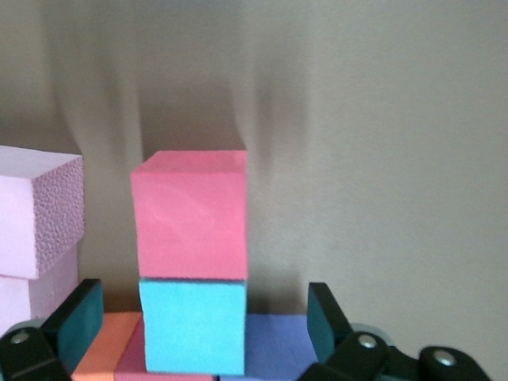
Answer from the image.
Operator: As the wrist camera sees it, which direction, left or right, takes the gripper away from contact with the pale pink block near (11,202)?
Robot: right
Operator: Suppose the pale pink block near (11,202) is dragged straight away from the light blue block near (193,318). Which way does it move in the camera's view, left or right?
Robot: left
